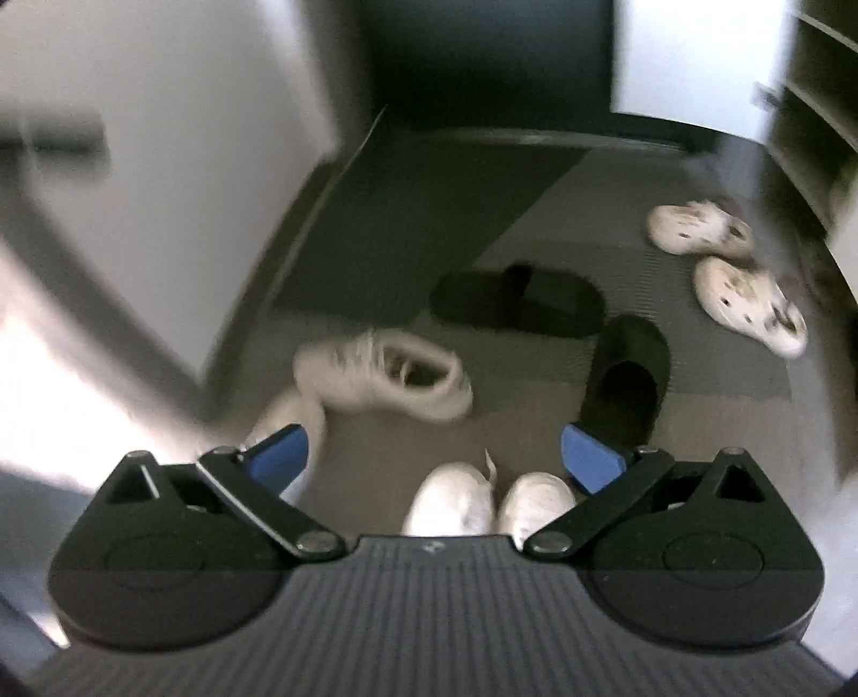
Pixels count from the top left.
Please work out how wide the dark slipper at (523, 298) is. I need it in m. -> 0.110 meters
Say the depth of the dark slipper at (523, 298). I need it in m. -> 0.583 meters
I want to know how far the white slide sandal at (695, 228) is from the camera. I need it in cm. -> 62.7 centimeters
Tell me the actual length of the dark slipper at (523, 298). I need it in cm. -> 29.0 centimeters
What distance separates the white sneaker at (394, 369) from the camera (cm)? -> 55.0 centimeters
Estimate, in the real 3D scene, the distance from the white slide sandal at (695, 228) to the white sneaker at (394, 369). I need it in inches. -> 24.1 inches
